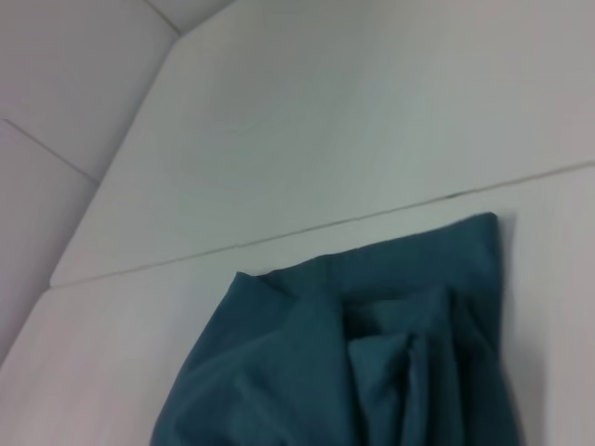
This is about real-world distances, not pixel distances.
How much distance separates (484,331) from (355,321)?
9.2 cm

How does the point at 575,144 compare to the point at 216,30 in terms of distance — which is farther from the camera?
the point at 216,30

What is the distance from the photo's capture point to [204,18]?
3.682 feet

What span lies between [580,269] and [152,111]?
2.792 ft

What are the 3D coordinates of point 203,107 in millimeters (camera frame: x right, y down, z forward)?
(-154, -182, 874)

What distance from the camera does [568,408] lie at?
0.968 ft

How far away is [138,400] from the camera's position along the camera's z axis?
54.6cm

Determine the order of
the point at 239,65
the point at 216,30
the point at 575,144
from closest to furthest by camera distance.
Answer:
the point at 575,144, the point at 239,65, the point at 216,30

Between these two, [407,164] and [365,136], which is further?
[365,136]

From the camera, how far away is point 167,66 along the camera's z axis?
1.121 m

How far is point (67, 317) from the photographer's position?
2.500ft

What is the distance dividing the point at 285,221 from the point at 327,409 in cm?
24.4

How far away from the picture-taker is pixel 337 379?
1.152 ft

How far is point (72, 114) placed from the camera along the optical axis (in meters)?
0.983

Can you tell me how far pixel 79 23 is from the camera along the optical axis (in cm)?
101.9

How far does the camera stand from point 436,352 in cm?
32.8

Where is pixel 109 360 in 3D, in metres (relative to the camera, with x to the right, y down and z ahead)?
(-0.214, 0.150, 0.628)

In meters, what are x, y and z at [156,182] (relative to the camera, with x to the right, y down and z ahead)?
(-0.214, -0.062, 0.825)

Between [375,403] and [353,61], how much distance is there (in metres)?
0.431

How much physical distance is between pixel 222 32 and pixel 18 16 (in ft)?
1.104

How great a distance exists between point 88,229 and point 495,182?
2.247ft

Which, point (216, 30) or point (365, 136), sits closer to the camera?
point (365, 136)

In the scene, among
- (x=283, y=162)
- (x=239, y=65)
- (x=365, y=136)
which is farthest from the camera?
(x=239, y=65)
